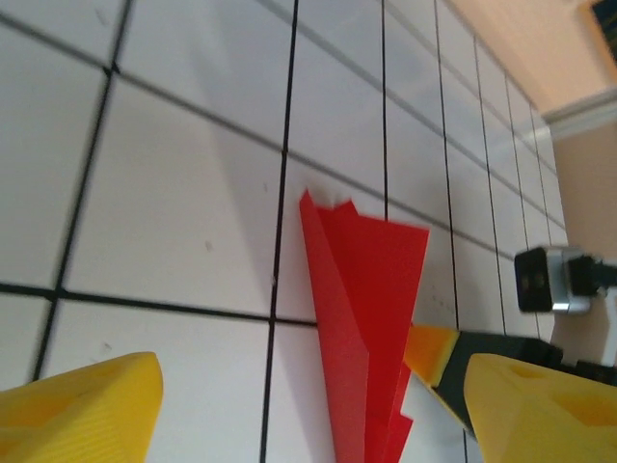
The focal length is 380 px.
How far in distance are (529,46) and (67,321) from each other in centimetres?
67.5

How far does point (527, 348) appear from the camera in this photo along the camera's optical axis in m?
0.202

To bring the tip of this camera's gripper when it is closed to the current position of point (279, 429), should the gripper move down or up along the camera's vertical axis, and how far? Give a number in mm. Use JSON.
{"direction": "down", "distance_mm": 65}

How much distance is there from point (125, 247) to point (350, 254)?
0.117 m

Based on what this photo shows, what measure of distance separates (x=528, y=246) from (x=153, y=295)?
1.597ft

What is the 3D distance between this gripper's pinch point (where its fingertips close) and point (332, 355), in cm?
11.9

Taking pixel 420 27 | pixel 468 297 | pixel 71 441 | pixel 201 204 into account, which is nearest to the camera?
pixel 71 441

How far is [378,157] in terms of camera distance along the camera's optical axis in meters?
0.298

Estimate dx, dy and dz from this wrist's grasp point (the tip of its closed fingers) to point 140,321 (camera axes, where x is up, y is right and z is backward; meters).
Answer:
(-0.002, -0.070, -0.063)

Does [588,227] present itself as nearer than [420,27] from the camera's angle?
No

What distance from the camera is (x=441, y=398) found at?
0.203 metres

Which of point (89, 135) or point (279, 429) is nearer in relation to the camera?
point (89, 135)

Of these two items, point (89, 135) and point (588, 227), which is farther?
point (588, 227)

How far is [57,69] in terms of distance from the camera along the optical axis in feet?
0.506

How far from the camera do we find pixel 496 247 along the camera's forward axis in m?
0.421

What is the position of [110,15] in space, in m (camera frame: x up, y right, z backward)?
(0.100, -0.090, -0.174)

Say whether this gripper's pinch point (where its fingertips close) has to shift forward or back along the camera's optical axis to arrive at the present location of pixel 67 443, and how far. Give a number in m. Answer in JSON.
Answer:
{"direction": "back", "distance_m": 0.034}

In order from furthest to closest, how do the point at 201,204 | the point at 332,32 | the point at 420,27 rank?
1. the point at 420,27
2. the point at 332,32
3. the point at 201,204

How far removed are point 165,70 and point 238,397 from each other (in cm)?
16.3

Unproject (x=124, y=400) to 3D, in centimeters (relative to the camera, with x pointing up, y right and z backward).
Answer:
(-3.4, -3.7, -7.7)

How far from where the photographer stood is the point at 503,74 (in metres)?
0.565

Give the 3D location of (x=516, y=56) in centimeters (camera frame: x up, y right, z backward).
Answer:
(27.2, 32.2, -58.0)

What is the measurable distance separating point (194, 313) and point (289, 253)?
6.6 centimetres

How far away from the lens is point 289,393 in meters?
0.200

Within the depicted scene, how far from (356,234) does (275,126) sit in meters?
0.081

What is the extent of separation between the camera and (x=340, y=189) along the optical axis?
0.853ft

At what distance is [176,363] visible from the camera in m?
0.164
